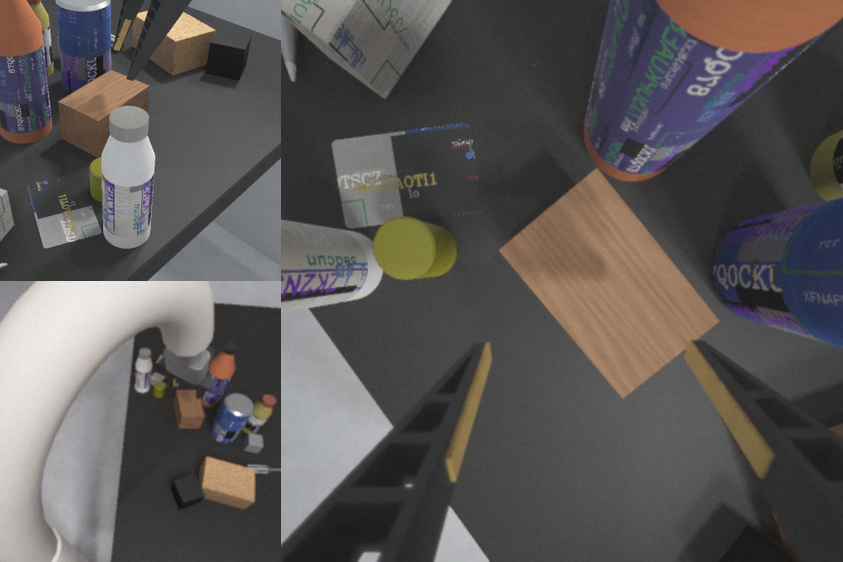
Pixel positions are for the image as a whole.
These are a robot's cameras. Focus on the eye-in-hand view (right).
[request] Operator check: the can near (x=838, y=272) left or right of TCP?
1) right
2) left
[reply] 1
[request] Looking at this frame, how far are the fingertips from the cylinder near (x=414, y=248)?
1) 0.029m
2) 0.108m
3) 0.056m
4) 0.208m
[reply] 2
[request] what sideways move puts the gripper in line with the card near (x=408, y=175)?
1) 0.101m right
2) 0.101m left
[reply] 2
[request] How far forward until the jaws are level with the card near (x=408, y=175)?
1) 0.117m
2) 0.418m
3) 0.179m
4) 0.274m
[reply] 1
[request] The can near (x=838, y=272) — how far ahead of the fingertips along the approach axis?
[reply] 0.019m
[request] wrist cam: the card near (x=408, y=175) above or below the jaws' center line, how far
1) 0.043m up
2) 0.043m down
[reply] 1
